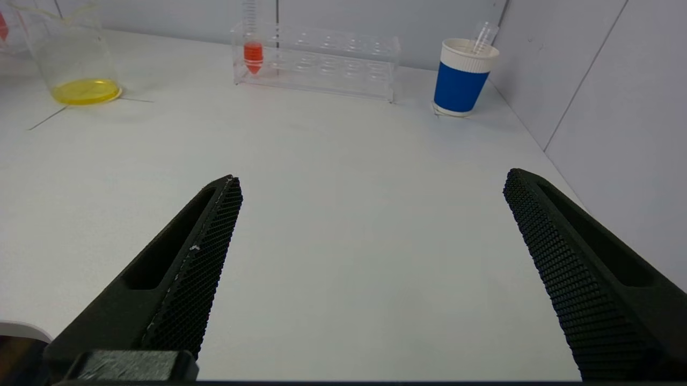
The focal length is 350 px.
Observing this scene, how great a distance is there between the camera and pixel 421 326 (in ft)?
0.774

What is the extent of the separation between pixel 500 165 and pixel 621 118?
0.397 ft

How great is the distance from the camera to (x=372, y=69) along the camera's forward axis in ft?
1.827

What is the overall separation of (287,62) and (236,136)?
187mm

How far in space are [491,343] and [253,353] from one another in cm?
15.5

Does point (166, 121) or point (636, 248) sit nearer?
point (636, 248)

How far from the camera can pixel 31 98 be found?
0.416 metres

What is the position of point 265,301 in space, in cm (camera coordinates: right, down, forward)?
(-5.5, 7.1, 23.9)

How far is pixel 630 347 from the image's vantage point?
0.227ft

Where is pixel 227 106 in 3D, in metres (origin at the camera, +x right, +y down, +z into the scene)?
(-0.155, -0.119, 0.454)

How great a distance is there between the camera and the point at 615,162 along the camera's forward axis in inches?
13.06

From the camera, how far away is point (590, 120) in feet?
1.217

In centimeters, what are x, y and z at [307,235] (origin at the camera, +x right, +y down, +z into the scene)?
(-3.2, 3.1, 29.1)

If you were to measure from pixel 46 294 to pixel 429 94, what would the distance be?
52.4cm

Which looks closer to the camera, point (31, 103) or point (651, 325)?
point (651, 325)

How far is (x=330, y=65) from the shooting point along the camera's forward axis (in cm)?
53.3

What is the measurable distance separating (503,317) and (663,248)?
0.490 feet

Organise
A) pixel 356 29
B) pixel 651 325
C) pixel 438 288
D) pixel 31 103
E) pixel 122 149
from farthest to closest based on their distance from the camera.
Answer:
pixel 356 29 → pixel 31 103 → pixel 122 149 → pixel 438 288 → pixel 651 325

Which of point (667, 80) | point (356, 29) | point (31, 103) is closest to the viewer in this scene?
point (667, 80)

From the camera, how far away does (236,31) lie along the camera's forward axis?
490 mm

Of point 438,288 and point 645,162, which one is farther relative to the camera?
point 645,162

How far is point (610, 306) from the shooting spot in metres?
0.075

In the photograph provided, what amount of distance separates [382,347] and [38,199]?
11.90 inches
